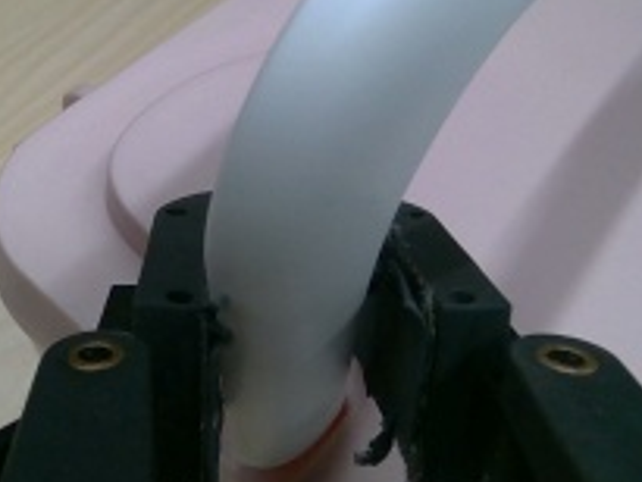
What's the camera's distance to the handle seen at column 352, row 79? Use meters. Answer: 0.068 m.
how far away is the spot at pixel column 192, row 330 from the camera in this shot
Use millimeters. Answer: 75 mm.
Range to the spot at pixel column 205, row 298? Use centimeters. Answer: 7.7 cm.
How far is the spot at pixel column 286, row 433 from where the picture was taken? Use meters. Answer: 0.091 m.
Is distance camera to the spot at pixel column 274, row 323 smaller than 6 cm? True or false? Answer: False.
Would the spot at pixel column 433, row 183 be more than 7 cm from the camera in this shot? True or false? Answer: True.
